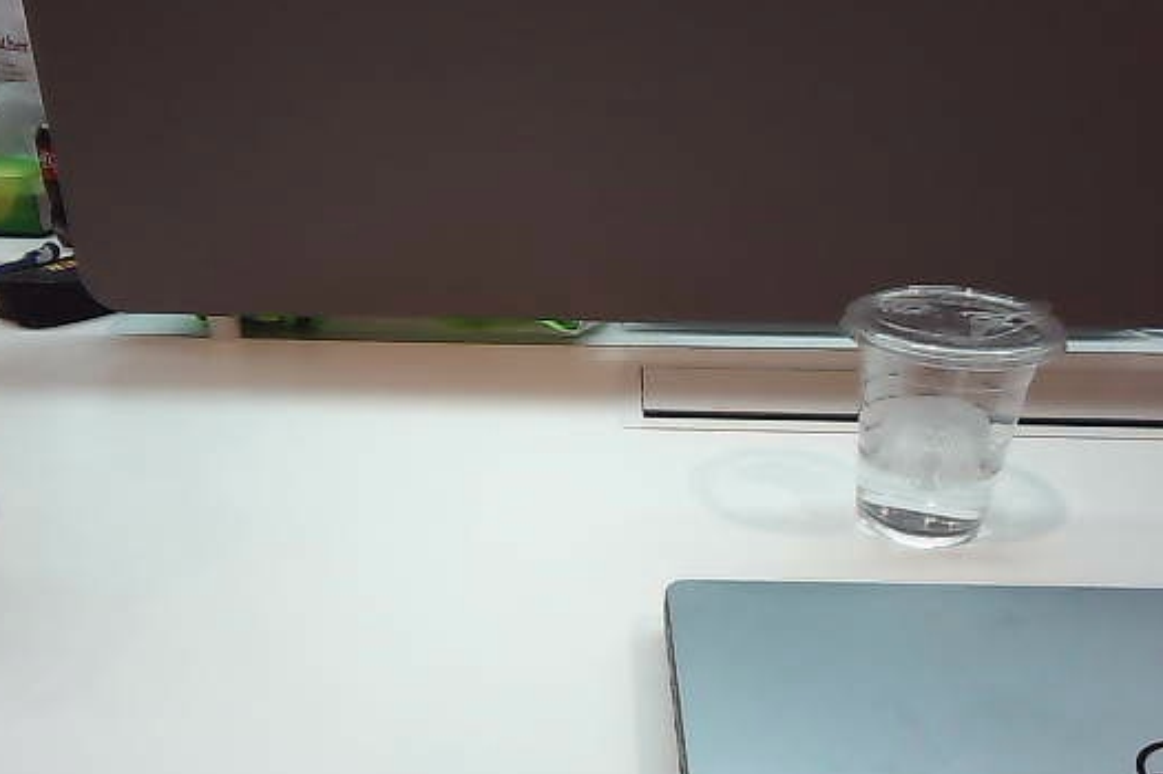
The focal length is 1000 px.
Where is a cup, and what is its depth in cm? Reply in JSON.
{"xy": [949, 354], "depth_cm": 43.2}
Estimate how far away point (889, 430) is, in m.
0.465
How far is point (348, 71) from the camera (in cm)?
66.9
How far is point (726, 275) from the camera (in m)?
0.713
